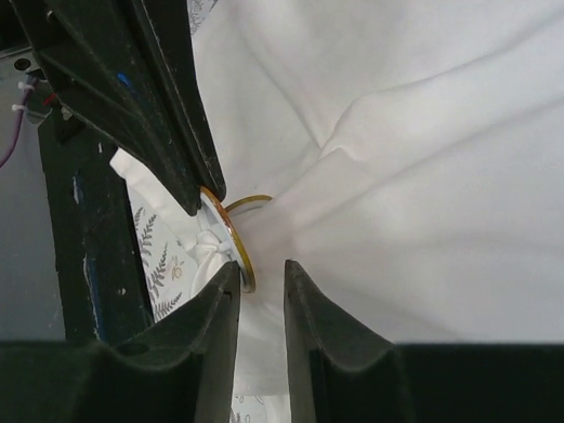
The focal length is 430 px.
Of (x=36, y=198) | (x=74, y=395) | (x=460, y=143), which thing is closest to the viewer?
(x=74, y=395)

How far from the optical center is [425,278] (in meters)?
0.212

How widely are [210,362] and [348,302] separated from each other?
0.536ft

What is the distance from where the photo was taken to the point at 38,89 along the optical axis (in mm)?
510

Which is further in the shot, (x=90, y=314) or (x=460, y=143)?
(x=90, y=314)

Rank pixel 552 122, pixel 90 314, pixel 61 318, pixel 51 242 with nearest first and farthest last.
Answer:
pixel 552 122 < pixel 90 314 < pixel 61 318 < pixel 51 242

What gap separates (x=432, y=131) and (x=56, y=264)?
0.388 metres

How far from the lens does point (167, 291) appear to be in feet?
1.085

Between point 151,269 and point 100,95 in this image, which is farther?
point 151,269

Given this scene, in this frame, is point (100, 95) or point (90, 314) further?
point (90, 314)

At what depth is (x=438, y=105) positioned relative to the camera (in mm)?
226

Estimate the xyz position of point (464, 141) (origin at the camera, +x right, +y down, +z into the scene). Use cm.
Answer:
(9.2, -3.5, 21.6)

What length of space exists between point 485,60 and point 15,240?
51.9cm

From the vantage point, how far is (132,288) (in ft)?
1.182

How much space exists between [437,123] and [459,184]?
3.5cm

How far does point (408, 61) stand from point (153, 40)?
161 mm

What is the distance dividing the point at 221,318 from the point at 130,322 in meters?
0.295

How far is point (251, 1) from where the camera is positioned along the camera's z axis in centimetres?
31.4

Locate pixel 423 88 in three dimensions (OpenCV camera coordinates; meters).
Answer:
(0.077, -0.067, 0.233)

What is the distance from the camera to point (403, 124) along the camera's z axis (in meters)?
0.236

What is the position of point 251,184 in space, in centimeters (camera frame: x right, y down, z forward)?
(-2.1, -1.8, 29.0)

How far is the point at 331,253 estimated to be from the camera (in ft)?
0.753

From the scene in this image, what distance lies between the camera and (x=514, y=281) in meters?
0.196
